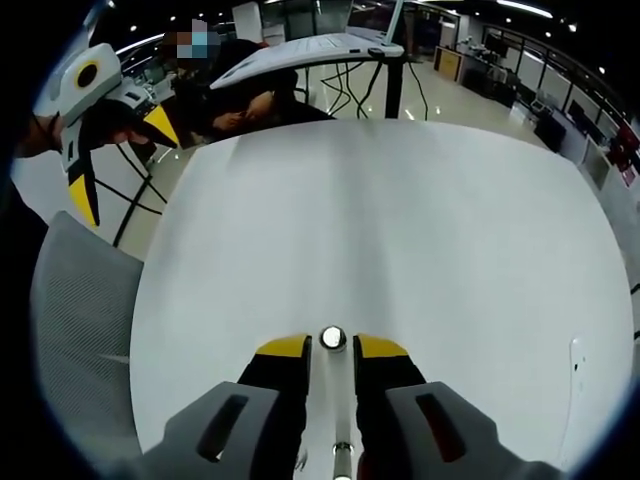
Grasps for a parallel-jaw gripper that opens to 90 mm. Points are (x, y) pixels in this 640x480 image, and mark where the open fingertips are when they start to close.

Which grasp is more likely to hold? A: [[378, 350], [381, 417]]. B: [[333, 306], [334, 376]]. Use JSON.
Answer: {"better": "B", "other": "misses"}

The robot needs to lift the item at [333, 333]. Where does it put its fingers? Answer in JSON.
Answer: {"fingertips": [[310, 354], [357, 327]]}

